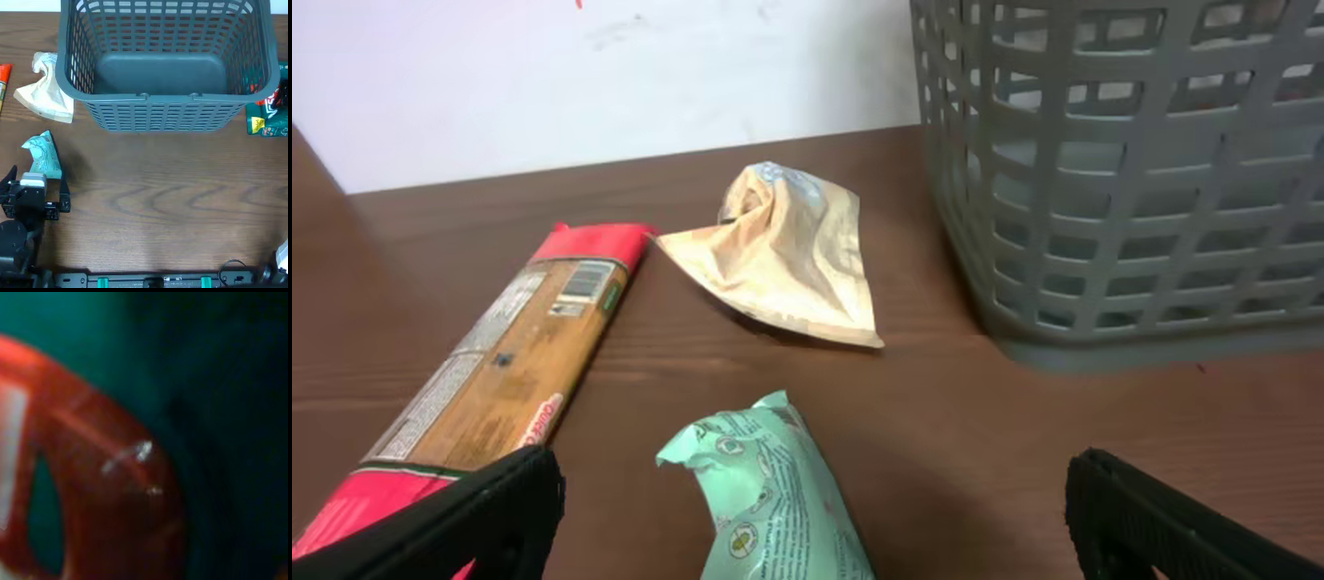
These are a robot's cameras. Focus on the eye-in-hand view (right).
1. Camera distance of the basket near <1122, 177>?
20.4 cm
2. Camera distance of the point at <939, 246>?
41.4 cm
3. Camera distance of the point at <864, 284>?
38.2 cm
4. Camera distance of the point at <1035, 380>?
30.1 cm
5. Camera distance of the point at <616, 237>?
42.4 cm
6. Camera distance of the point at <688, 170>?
57.4 cm
